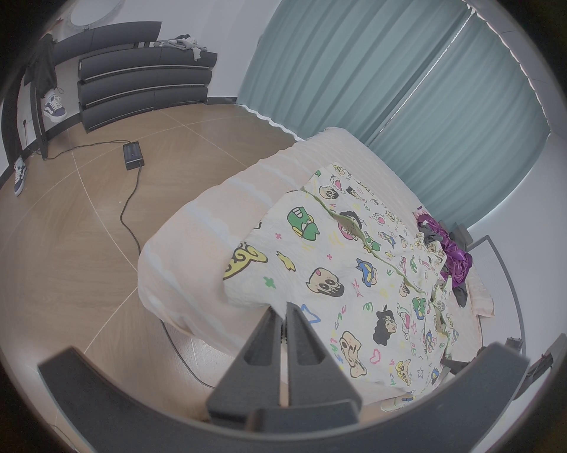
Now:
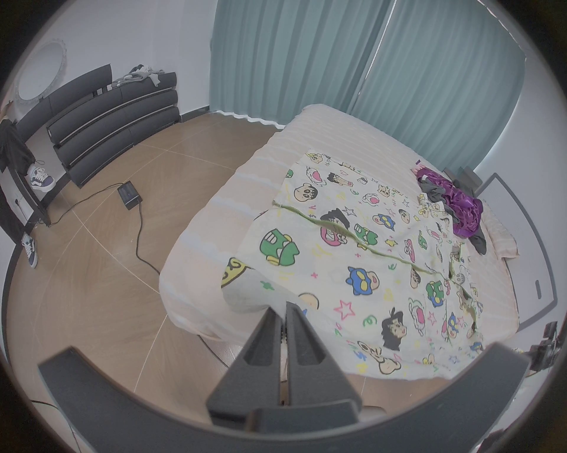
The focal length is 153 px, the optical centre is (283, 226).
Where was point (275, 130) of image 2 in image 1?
[294, 140]
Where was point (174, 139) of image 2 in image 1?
[194, 118]
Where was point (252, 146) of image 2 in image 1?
[267, 149]
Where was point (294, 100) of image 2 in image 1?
[318, 118]
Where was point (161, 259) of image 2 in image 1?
[149, 229]
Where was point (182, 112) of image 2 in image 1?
[209, 95]
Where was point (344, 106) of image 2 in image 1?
[365, 138]
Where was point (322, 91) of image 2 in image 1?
[348, 118]
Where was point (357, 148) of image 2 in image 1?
[371, 178]
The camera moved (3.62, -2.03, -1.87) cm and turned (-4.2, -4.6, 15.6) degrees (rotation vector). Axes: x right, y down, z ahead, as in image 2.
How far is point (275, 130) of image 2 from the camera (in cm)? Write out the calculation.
Same point in image 1: (294, 140)
Lens distortion: too large to triangulate
Depth by eye ~ 152.5 cm
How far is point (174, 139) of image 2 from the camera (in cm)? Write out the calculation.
Same point in image 1: (194, 118)
Lens distortion: too large to triangulate
Depth by eye ~ 105.9 cm
